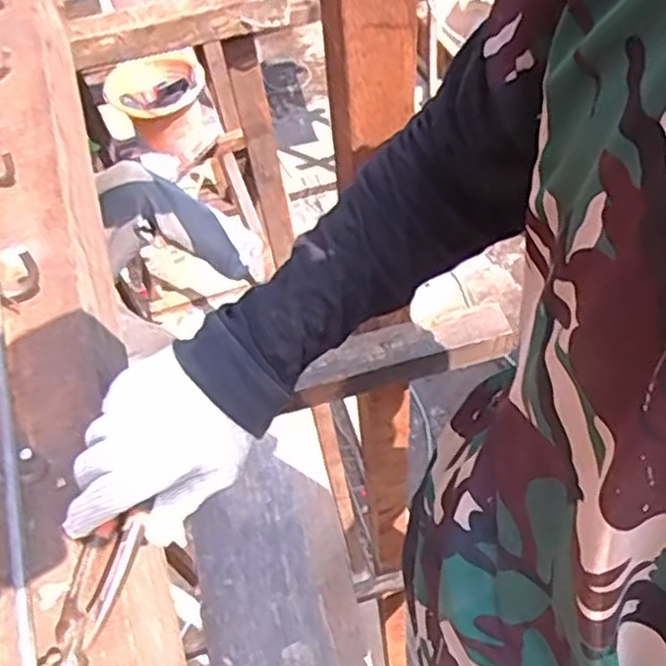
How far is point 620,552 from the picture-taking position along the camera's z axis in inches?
9.22

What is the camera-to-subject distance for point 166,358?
0.482 m

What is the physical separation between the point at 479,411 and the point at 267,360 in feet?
0.546

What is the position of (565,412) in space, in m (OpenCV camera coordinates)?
(0.096, 0.034, 0.279)

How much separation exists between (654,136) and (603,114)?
35 mm

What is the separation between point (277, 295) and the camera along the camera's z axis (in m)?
0.477

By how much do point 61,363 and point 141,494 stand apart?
0.183 metres

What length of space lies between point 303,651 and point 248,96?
3.204 feet

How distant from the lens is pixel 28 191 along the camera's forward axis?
0.719 m

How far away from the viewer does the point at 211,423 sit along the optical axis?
0.456 meters

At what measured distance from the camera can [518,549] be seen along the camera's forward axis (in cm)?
35.4

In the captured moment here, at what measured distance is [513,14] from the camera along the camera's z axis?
35.8cm

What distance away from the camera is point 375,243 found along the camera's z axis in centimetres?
46.3

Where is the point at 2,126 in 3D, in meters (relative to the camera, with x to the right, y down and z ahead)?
(-0.327, -0.199, 0.781)

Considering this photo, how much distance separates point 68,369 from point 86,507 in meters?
0.163

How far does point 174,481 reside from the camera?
449mm

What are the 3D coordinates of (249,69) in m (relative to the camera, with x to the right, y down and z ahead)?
(-0.129, -0.416, 1.233)

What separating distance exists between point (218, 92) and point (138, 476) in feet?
5.497
